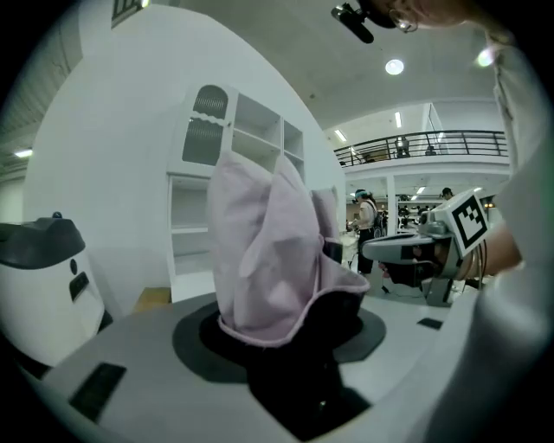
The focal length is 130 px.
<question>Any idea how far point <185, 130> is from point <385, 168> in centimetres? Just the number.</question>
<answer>454.9</answer>
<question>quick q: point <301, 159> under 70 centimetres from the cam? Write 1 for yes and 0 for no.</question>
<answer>0</answer>
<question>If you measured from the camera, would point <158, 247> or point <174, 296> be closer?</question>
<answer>point <174, 296></answer>
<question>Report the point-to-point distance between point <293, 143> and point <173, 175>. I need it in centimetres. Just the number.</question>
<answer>104.9</answer>
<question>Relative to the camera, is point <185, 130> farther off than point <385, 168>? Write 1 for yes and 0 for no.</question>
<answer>0</answer>
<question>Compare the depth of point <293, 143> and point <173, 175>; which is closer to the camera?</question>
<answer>point <173, 175></answer>
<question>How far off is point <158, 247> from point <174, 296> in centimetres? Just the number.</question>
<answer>34.4</answer>
